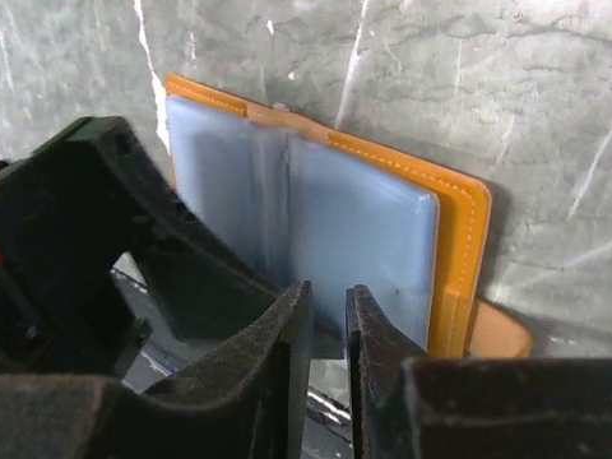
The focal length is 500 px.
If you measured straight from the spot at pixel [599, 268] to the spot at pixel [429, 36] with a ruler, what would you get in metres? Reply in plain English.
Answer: They're about 0.08m apart.
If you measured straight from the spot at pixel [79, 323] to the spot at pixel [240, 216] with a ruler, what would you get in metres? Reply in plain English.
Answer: They're about 0.07m apart.
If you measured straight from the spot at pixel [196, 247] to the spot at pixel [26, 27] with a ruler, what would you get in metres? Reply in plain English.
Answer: They're about 0.22m apart.
